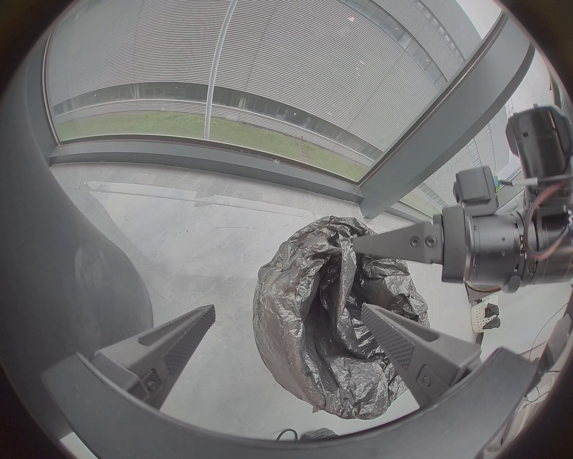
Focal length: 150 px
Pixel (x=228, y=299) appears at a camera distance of 30.5 centimeters.
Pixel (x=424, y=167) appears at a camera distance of 38.8 centimeters.
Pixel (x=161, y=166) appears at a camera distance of 37.7 centimeters.
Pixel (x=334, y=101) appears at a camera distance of 36.6 centimeters.
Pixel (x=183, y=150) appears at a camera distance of 38.4 centimeters.
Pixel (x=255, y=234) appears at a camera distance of 40.4 centimeters.
